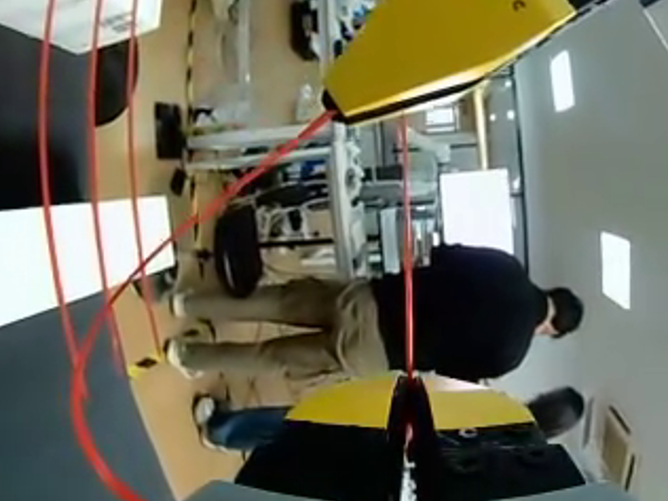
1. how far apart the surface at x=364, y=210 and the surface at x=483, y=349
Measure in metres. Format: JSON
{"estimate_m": 0.91}
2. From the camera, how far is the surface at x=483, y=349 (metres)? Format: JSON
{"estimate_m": 1.48}
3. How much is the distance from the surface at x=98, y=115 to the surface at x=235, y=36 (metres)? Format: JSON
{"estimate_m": 1.78}
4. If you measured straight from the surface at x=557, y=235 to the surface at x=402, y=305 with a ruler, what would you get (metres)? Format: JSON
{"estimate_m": 3.87}
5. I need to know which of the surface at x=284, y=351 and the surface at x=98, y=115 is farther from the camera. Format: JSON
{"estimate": "surface at x=284, y=351"}
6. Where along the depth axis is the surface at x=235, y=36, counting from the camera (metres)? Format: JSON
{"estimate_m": 2.36}
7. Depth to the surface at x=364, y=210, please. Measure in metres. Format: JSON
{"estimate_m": 2.10}
